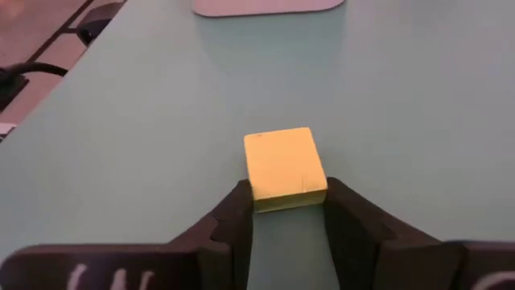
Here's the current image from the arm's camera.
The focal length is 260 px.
> Set the gripper width for the small yellow block located at x=282, y=168: how wide is it?
2.9cm.
> Find the distance between the small yellow block located at x=282, y=168 and the camera.
10.4cm.
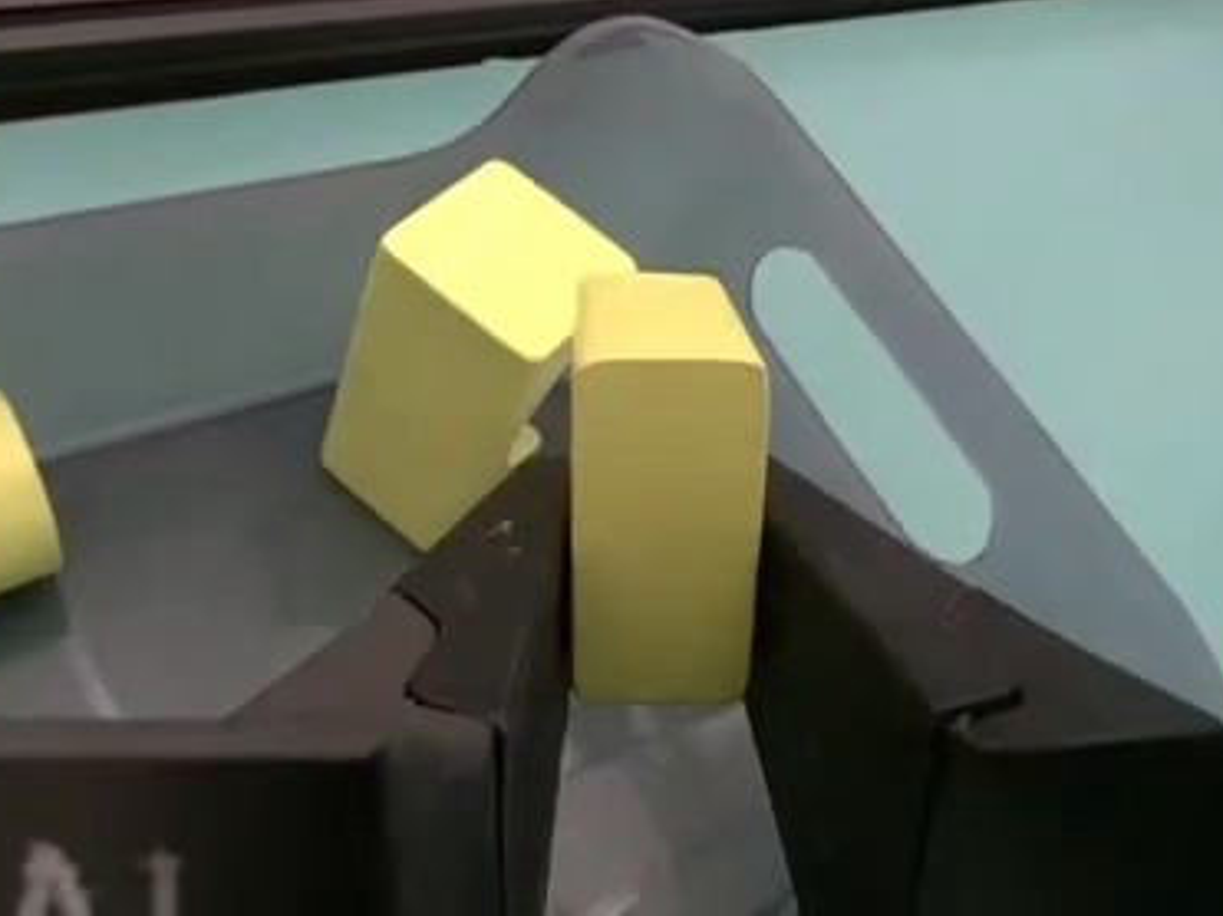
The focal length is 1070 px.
> Set the gripper width for the yellow block located at x=660, y=486: how wide is it?
1.6cm.
> Find the distance between the yellow block located at x=660, y=486 and the camera.
8.8cm.
